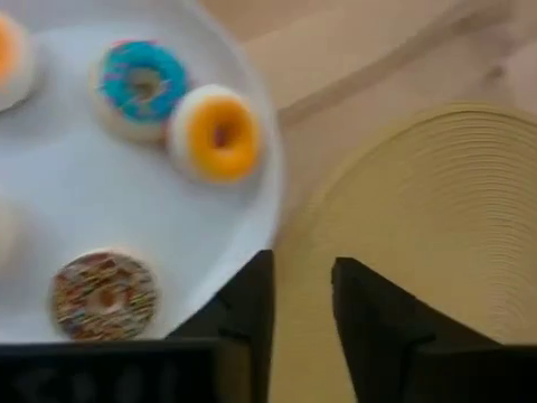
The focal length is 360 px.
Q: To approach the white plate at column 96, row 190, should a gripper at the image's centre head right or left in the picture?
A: Left
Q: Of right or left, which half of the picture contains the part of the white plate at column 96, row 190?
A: Left
